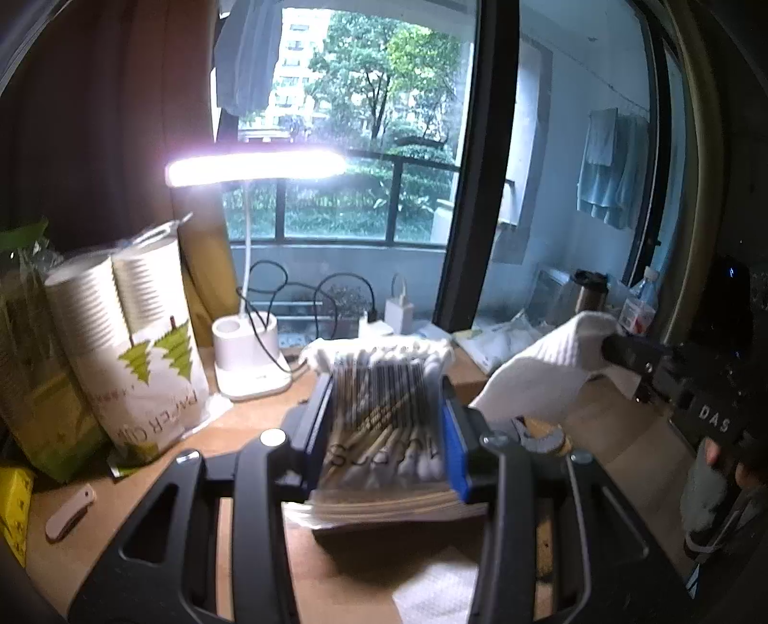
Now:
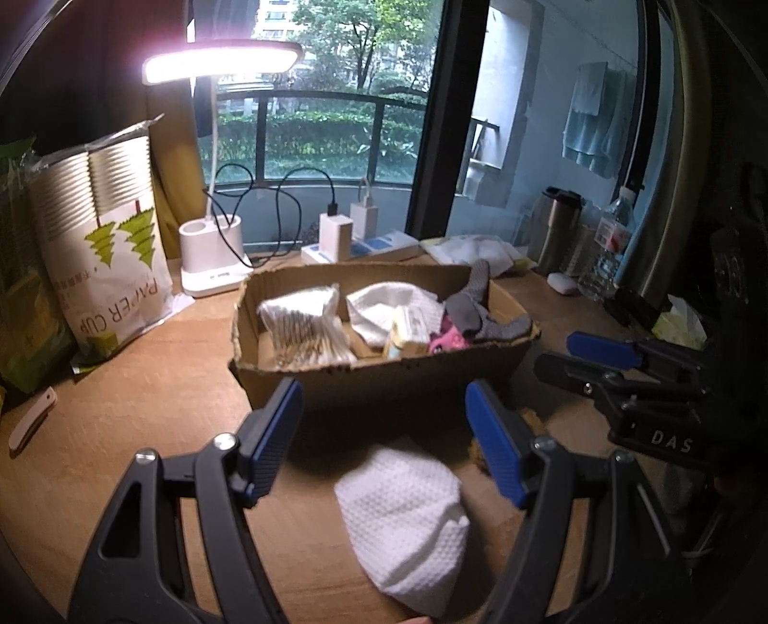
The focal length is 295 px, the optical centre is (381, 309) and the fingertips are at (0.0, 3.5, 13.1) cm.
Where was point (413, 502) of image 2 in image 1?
[462, 606]
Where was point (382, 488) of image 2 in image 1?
[435, 597]
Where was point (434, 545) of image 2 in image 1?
out of view
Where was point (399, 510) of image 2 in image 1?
[449, 612]
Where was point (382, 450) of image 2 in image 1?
[433, 564]
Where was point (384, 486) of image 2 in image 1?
[436, 594]
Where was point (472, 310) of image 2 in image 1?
[510, 426]
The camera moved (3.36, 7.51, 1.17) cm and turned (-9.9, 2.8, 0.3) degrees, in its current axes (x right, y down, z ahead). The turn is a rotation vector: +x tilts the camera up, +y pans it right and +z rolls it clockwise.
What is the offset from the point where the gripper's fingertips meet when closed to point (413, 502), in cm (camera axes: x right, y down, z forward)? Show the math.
Same point in image 1: (462, 606)
Lens distortion: too large to triangulate
Depth by eye: about 15.0 cm
Right of the camera: about 1.9 cm
Down from the camera: about 11.7 cm
From the fingertips = (right, down, depth) - fingertips = (1.9, 11.7, 15.0) - (0.0, 3.5, 13.1) = (1.9, 8.2, 1.9) cm
Is that point where the fingertips would close? no
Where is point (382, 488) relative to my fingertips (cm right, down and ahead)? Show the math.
Same point in image 1: (435, 597)
Lens distortion: too large to triangulate
Depth by eye: about 16.4 cm
Right of the camera: about 0.1 cm
Down from the camera: about 11.5 cm
From the fingertips = (right, down, depth) - fingertips = (0.1, 11.5, 16.4) - (0.0, 3.5, 13.1) = (0.1, 8.0, 3.3) cm
Is that point where the fingertips would close? no
